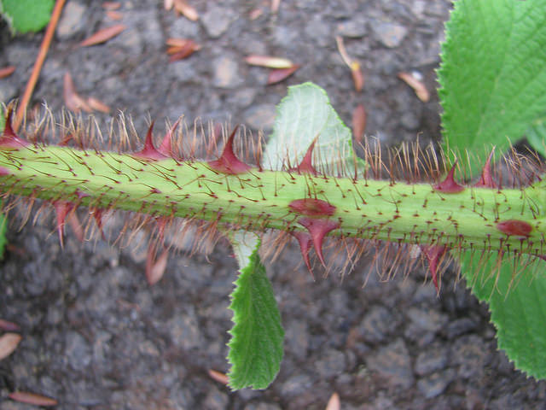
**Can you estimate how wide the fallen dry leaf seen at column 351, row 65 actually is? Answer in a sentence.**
The width of the fallen dry leaf seen at column 351, row 65 is 3 mm.

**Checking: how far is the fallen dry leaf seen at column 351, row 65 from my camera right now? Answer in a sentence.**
The fallen dry leaf seen at column 351, row 65 lies at roughly 176 mm from the camera.

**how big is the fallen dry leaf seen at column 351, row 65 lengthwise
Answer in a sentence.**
Tip to tip, the fallen dry leaf seen at column 351, row 65 measures about 14 mm.

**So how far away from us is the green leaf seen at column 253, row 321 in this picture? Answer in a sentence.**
The green leaf seen at column 253, row 321 sits 123 mm from the camera.

